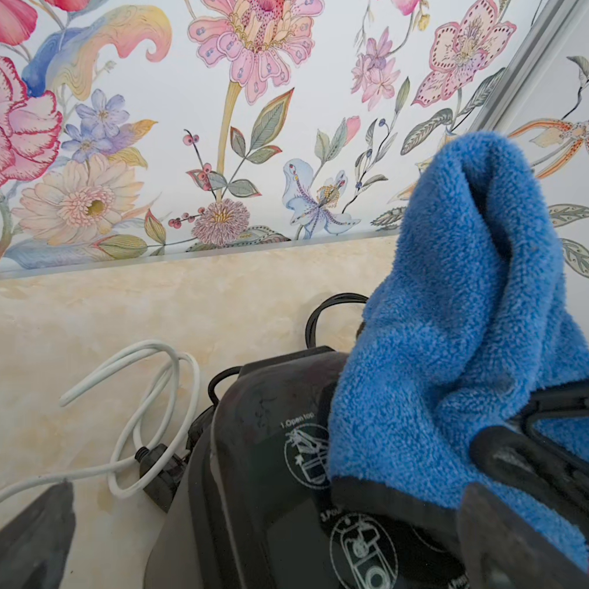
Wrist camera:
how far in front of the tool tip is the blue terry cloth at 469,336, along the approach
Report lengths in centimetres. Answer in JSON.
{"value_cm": 4.2}
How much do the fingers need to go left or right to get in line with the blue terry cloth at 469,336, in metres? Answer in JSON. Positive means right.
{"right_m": 0.064}
